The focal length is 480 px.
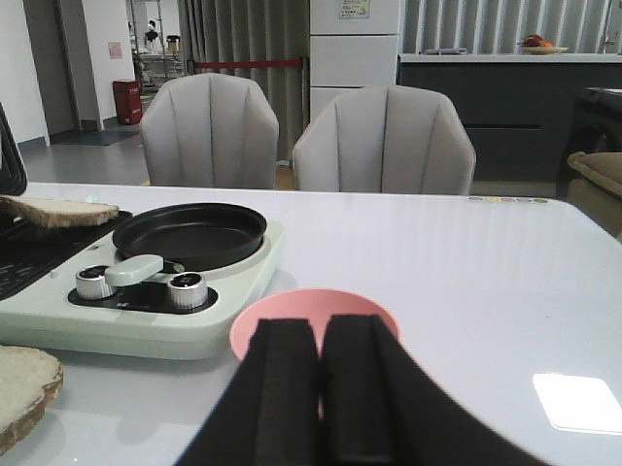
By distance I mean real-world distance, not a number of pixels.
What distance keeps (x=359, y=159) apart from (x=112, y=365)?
101.9cm

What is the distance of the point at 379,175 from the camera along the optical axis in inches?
53.52

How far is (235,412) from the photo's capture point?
3.04 inches

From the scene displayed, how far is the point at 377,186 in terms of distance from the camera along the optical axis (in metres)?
1.364

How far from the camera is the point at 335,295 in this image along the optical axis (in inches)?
16.91

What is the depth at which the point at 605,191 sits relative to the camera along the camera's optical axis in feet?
4.560

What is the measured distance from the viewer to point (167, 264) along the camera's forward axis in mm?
459

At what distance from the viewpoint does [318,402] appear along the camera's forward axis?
0.282 feet

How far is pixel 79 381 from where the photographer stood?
1.342 ft

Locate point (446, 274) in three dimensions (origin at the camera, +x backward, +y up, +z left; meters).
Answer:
(-0.594, -0.065, -0.171)

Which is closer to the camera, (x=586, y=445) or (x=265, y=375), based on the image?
(x=265, y=375)

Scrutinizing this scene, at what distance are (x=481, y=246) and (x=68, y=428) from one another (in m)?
0.543

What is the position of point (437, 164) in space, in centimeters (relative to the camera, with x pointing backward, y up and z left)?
(-125.5, 15.0, -33.9)

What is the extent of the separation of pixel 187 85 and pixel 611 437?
1707mm

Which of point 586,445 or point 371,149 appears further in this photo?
point 371,149

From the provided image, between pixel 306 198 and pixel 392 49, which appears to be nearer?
pixel 306 198

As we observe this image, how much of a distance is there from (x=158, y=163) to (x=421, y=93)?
37.15 inches

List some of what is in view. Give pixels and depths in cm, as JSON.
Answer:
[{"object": "pink bowl", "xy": [311, 307], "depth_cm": 42.6}]
